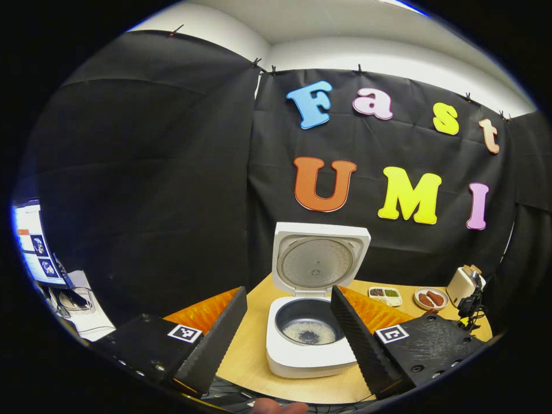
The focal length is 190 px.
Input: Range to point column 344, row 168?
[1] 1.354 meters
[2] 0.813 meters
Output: 2
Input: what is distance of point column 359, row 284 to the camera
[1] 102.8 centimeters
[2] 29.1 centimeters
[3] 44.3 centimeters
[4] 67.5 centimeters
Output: 4
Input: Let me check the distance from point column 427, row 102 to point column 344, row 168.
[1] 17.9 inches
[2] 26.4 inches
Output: 2
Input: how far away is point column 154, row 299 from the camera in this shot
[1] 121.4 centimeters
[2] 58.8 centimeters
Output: 2
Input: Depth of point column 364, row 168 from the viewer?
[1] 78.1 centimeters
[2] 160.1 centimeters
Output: 1
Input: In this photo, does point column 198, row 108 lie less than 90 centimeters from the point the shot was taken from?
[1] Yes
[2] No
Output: 1
